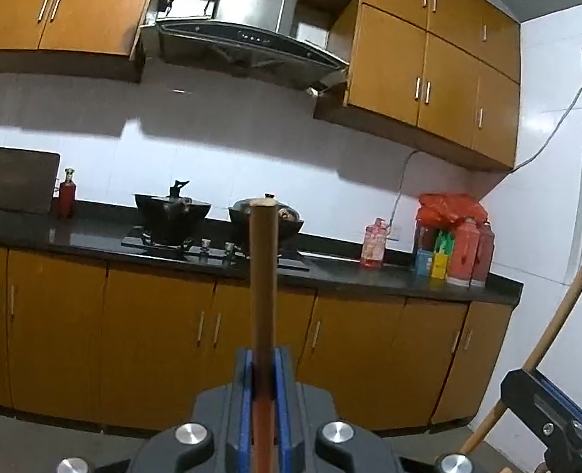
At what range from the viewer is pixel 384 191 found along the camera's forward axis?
2.091 m

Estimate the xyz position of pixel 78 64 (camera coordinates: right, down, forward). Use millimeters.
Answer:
(-905, -772, 1376)

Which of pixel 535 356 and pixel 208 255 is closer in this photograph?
pixel 535 356

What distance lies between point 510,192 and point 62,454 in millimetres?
2500

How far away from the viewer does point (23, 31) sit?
1123 millimetres

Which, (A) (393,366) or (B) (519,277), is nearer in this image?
(A) (393,366)

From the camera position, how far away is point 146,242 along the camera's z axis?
1391 mm

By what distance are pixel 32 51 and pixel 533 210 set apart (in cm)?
248.1

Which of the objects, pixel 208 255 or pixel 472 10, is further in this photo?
pixel 472 10

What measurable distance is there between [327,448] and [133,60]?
1616 mm

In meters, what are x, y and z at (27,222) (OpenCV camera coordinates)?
(-1.081, -0.079, 1.323)

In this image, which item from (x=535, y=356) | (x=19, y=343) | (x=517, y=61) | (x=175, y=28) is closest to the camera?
(x=535, y=356)

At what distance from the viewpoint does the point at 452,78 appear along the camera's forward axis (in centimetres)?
172.8

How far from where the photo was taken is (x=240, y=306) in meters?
1.333

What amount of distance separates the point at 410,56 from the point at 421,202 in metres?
0.847

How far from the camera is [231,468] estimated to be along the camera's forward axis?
0.067 m

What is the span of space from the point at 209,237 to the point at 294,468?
5.466 ft

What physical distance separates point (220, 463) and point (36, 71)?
1.989 m

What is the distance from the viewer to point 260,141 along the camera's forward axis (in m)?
1.856

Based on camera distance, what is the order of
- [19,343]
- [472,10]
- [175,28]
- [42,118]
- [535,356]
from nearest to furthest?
[535,356], [19,343], [175,28], [42,118], [472,10]

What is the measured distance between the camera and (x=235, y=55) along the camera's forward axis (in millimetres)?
1497

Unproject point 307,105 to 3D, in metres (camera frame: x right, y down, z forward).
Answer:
(0.093, -0.676, 1.909)

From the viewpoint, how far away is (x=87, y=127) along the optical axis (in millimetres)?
1595
